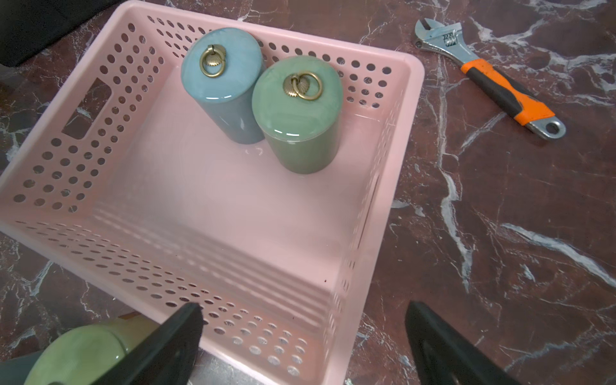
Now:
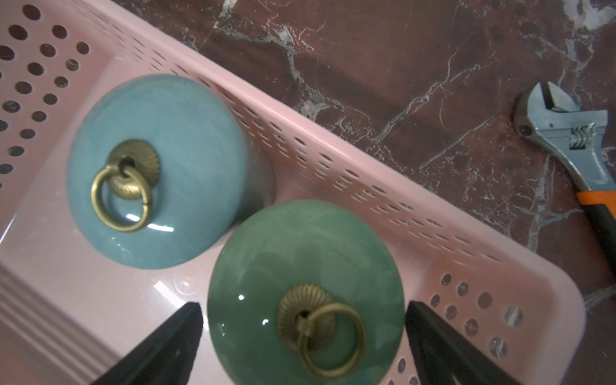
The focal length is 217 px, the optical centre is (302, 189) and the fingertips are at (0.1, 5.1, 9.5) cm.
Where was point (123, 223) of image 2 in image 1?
[213, 73]
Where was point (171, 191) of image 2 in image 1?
[231, 59]
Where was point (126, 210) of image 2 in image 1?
[213, 70]
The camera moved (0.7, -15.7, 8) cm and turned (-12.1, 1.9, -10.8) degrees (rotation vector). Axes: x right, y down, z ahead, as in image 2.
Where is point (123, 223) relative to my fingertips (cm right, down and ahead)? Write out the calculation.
Same point in image 1: (213, 73)
Lens distortion: small, but non-square pixels can throw off triangulation
Depth by eye ≈ 8.3 cm
Right of the camera = (x - centre x) * depth / focal length = (123 - 302) * 8.3 / 217 = -6.8 cm
Down from the camera = (y - centre y) * depth / focal length = (223 - 189) * 8.3 / 217 = 1.3 cm
From the fingertips = (right, down, depth) - fingertips = (-6.8, 1.3, 8.3) - (0.1, 5.1, 9.5) = (-6.9, -3.8, -1.2) cm
Between the fingers? no
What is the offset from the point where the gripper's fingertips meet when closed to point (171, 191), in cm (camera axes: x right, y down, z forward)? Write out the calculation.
Same point in image 1: (231, 59)
Lens distortion: small, but non-square pixels can throw off triangulation
Depth by eye ≈ 8.4 cm
Right of the camera = (x - centre x) * depth / focal length = (171 - 302) * 8.4 / 217 = -5.1 cm
Down from the camera = (y - centre y) * depth / focal length = (191 - 189) * 8.4 / 217 = 0.1 cm
From the fingertips = (right, down, depth) - fingertips = (-5.1, 0.1, 8.4) - (0.1, 5.1, 9.5) = (-5.2, -5.0, -1.1) cm
Between the fingers? no
